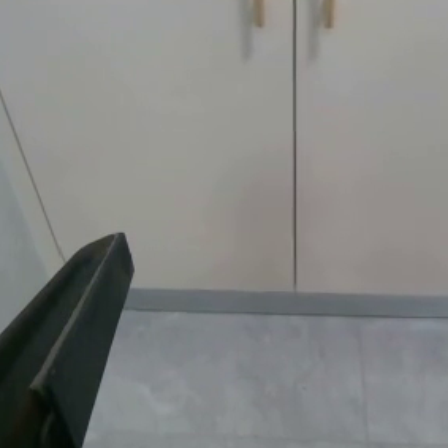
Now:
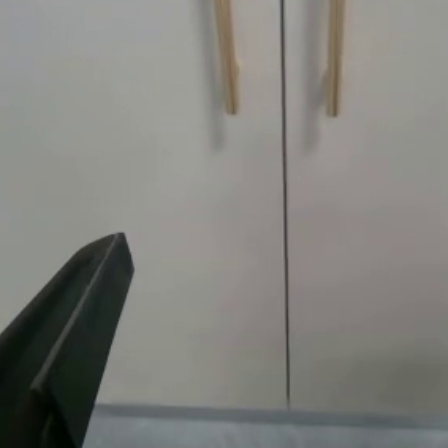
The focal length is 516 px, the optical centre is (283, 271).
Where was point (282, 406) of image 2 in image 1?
[290, 287]
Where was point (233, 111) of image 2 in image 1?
[260, 24]
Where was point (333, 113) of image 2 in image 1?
[329, 25]
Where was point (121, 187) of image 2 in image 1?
[177, 87]
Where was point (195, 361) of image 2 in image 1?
[222, 243]
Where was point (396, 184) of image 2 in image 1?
[373, 83]
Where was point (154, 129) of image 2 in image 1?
[204, 40]
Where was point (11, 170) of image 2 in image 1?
[100, 73]
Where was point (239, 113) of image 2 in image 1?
[264, 25]
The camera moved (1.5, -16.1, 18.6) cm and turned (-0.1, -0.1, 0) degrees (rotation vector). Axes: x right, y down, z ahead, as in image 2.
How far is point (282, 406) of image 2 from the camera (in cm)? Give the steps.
Same point in image 1: (290, 287)
Lens distortion: small
Corrected for the turn = (290, 287) rotated by (0.1, 0.1, 0) degrees = (291, 286)
Parallax in y = 286 − 406 = -120 px
Pixels from centre = 286 − 271 = 15 px
Depth = (focal length × move down − pixels from centre × move ahead) / parallax = (516 × (-16.1) − 15 × 18.6) / (-120) = (-8307.6 − 279) / (-120) = -8586.6 / (-120) = 71.6 cm
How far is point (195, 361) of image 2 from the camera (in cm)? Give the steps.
Same point in image 1: (222, 243)
Lens distortion: small
Corrected for the turn = (222, 243) rotated by (0.1, 0.1, 0) degrees = (223, 242)
Parallax in y = 242 − 361 = -119 px
Pixels from centre = 242 − 271 = -29 px
Depth = (focal length × move down − pixels from centre × move ahead) / parallax = (516 × (-16.1) − (-29) × 18.6) / (-119) = (-8307.6 − (-539.4)) / (-119) = -7768.2 / (-119) = 65.3 cm
